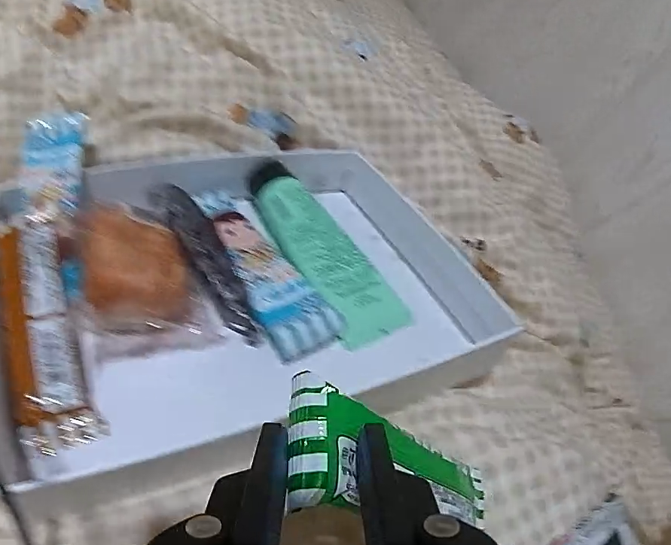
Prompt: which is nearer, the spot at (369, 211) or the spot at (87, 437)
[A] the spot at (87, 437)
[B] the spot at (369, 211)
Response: [A] the spot at (87, 437)

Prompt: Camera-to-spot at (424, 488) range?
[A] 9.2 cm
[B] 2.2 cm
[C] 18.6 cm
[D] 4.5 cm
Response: [A] 9.2 cm

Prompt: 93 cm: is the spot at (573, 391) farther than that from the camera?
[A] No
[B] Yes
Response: [A] No

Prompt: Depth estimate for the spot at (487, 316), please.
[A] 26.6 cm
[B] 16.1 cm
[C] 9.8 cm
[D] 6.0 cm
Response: [A] 26.6 cm

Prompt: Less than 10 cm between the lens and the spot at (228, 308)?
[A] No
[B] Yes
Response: [A] No

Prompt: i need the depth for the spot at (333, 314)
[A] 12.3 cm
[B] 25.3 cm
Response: [B] 25.3 cm

